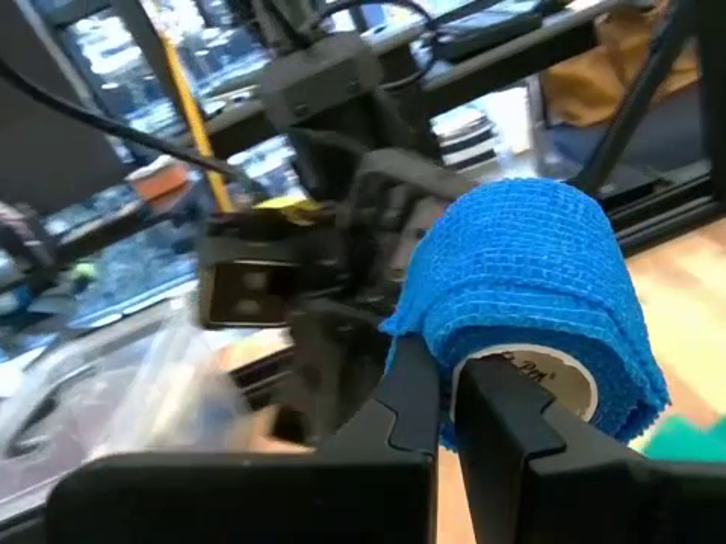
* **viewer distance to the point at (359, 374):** 0.21 m.
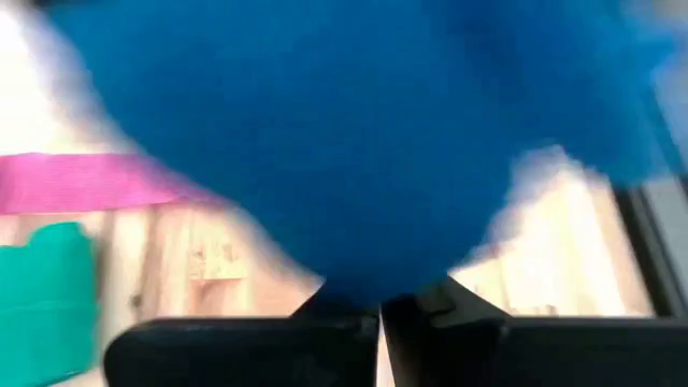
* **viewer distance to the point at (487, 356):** 0.04 m.
